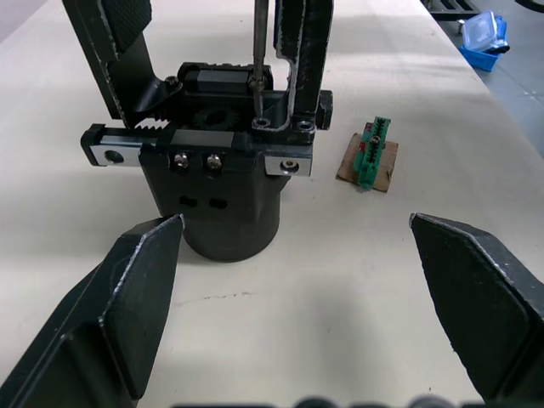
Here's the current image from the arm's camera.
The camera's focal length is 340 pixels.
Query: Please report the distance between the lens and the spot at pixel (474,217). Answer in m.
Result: 0.164 m or so.
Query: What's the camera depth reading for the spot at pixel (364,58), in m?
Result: Approximately 0.270 m.
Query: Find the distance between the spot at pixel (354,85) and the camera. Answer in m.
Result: I'd estimate 0.243 m.
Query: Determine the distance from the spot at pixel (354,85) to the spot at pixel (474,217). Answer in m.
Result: They're about 0.129 m apart.
